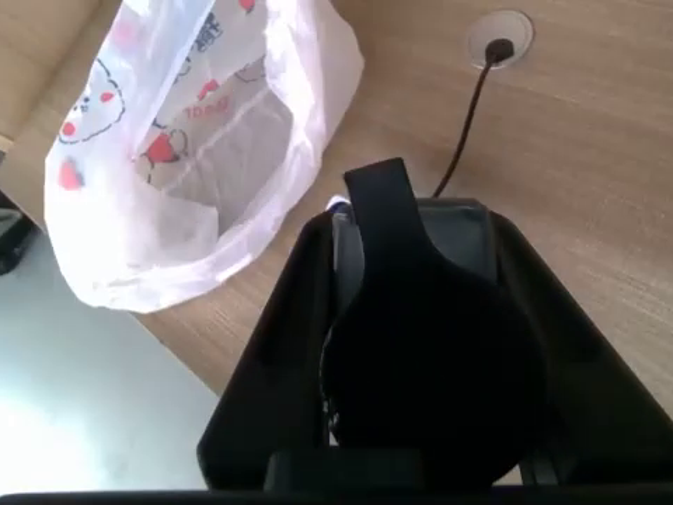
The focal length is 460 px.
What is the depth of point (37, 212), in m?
0.57
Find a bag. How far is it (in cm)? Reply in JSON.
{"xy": [204, 118], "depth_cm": 50.1}
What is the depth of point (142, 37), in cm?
37.9
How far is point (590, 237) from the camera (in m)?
0.33
